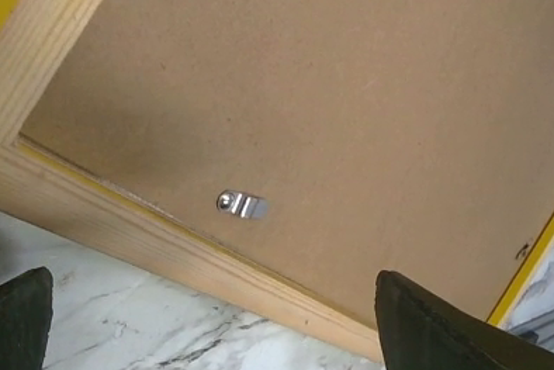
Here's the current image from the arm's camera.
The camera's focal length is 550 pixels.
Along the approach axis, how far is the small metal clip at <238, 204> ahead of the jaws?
About 4.9 cm
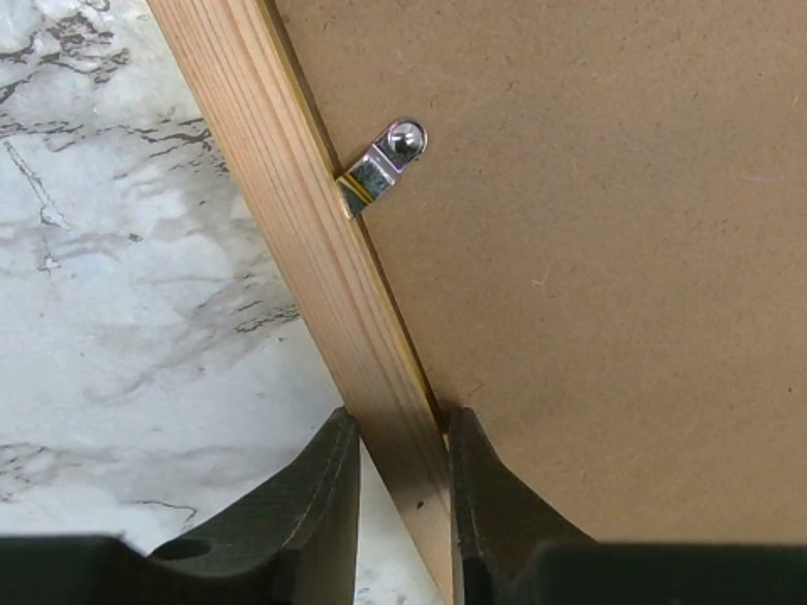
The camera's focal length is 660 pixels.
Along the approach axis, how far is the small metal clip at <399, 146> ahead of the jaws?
About 2.5 cm
